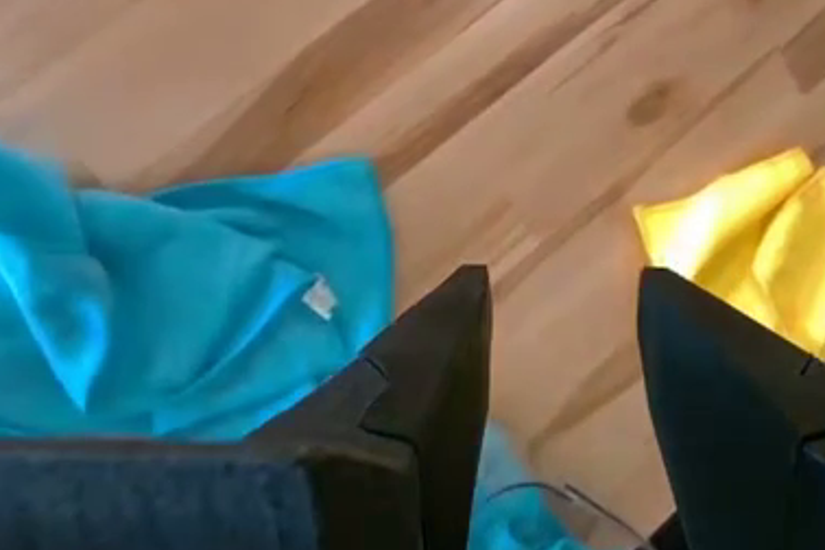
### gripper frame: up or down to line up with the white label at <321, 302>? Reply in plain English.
In the end effector's frame, the vertical direction toward the white label at <321, 302> is down.

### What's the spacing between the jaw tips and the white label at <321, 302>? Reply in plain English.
Roughly 11.8 inches.

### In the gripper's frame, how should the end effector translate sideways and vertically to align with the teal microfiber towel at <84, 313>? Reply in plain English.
You'd move 8.2 inches to the left and 4.5 inches down.

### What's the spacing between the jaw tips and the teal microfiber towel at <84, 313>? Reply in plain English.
Roughly 11.9 inches.

